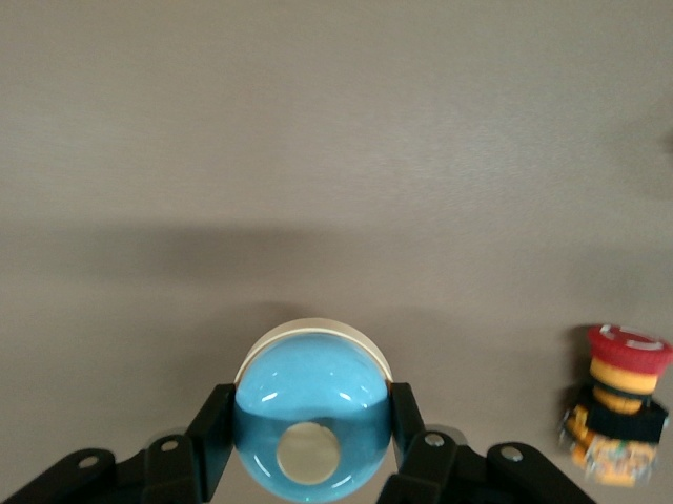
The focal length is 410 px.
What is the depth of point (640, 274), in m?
0.223
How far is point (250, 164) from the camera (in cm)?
21.5
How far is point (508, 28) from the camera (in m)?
0.207
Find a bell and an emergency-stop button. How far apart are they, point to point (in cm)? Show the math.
Bell: at (312, 425), depth ≈ 12.3 cm
Emergency-stop button: at (619, 404), depth ≈ 20.5 cm
Difference in the image plane ≈ 15.3 cm
Depth difference = 20.5 - 12.3 = 8.2 cm
Total distance = √(difference in the image plane² + depth difference²) = √(15.3² + 8.2²) = 17.4 cm
